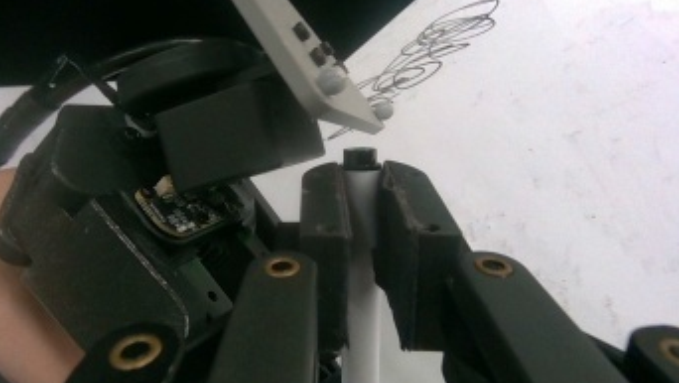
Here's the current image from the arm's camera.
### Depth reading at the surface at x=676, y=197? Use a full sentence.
The camera sees the surface at x=676, y=197 at a depth of 21.1 centimetres.

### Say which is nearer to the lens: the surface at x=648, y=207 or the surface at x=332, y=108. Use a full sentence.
Of the surface at x=648, y=207 and the surface at x=332, y=108, the shallower in depth is the surface at x=332, y=108.

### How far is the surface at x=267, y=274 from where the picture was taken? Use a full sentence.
From the viewpoint of this photo, the surface at x=267, y=274 is 6.9 centimetres away.

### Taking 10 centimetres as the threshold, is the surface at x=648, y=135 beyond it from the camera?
yes

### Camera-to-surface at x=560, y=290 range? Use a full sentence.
The surface at x=560, y=290 is at a depth of 20.9 centimetres.

